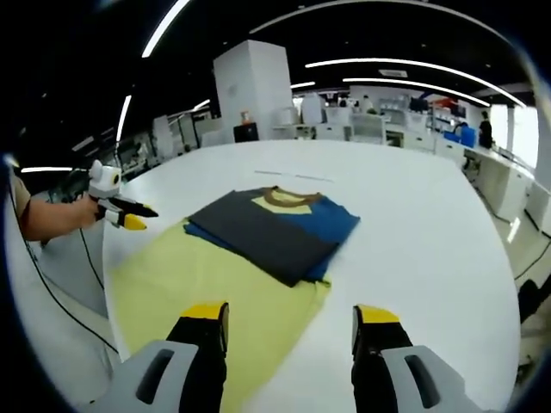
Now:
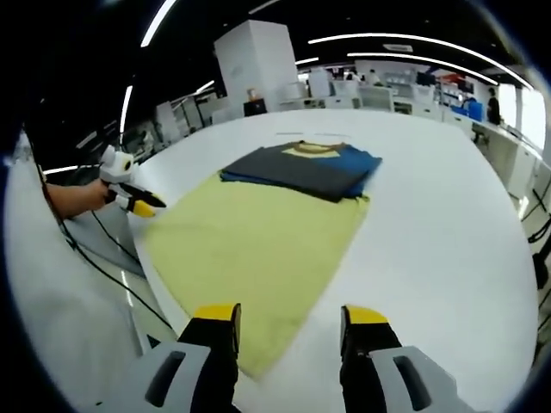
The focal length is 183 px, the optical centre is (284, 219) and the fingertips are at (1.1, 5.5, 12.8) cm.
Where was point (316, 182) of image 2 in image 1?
[275, 254]
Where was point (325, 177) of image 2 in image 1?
[287, 247]
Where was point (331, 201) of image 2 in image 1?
[285, 284]
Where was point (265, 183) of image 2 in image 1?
[223, 247]
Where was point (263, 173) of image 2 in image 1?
[223, 232]
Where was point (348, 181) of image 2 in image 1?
[311, 256]
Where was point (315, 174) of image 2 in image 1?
[277, 240]
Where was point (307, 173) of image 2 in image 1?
[269, 238]
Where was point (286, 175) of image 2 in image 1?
[245, 239]
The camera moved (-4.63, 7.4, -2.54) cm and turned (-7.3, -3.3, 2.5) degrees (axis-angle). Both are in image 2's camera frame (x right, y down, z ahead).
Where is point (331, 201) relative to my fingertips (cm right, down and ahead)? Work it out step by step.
In image 1: (285, 284)
Lens distortion: small
Corrected for the turn = (285, 284) rotated by (7.3, 3.3, -2.5) degrees = (298, 259)
Disparity in y = 259 - 201 = 58 px
Pixels from centre = 259 - 219 = 40 px
Depth = (focal length * move down - pixels from centre * move ahead) / disparity = (183 * 7.4 - 40 * (-2.54)) / 58 = (1354.2 - (-101.6)) / 58 = 1455.8 / 58 = 25.1 cm
Right of the camera ~ 6.6 cm
Down from the camera ~ -2.5 cm
Offset = (right, down, depth) - fingertips = (6.6, -2.5, 25.1) - (1.1, 5.5, 12.8) = (5.5, -8.0, 12.3) cm
Between the fingers? no
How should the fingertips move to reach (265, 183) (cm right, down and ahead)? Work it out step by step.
In image 1: (223, 247)
Lens distortion: small
Corrected for the turn = (223, 247) rotated by (7.3, 3.3, -2.5) degrees = (236, 226)
Disparity in y = 226 - 183 = 43 px
Pixels from centre = 226 - 219 = 7 px
Depth = (focal length * move down - pixels from centre * move ahead) / disparity = (183 * 7.4 - 7 * (-2.54)) / 43 = (1354.2 - (-17.78)) / 43 = 1371.98 / 43 = 31.9 cm
Right of the camera = (x - centre x) * depth / focal length = (265 - 284) * 31.9 / 183 = -3.3 cm
Down from the camera = (y - centre y) * depth / focal length = (183 - 219) * 31.9 / 183 = -6.3 cm
Offset = (right, down, depth) - fingertips = (-3.3, -6.3, 31.9) - (1.1, 5.5, 12.8) = (-4.4, -11.8, 19.1) cm
Between the fingers? no
